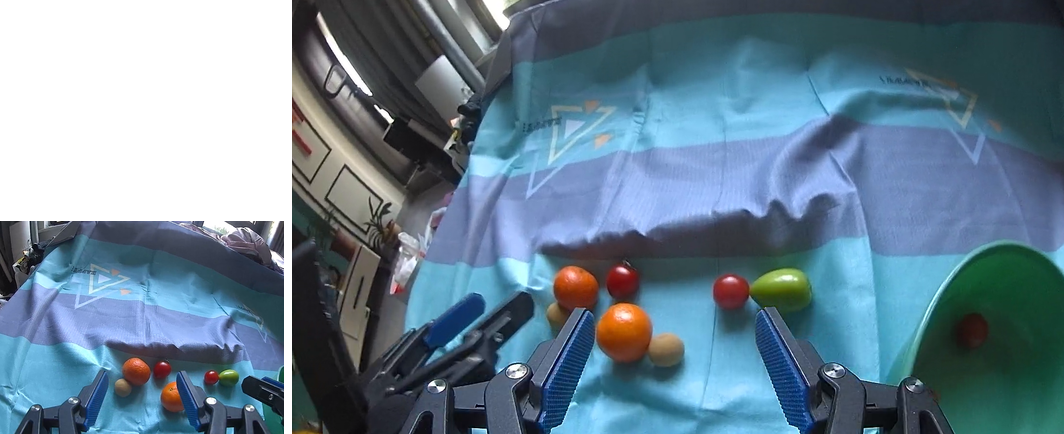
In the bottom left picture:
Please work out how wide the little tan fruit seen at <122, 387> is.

Around 2.7 centimeters, I'd say.

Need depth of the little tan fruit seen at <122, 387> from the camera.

The little tan fruit seen at <122, 387> sits about 18.4 centimeters away.

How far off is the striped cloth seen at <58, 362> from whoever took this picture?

It's roughly 19.7 centimeters from the lens.

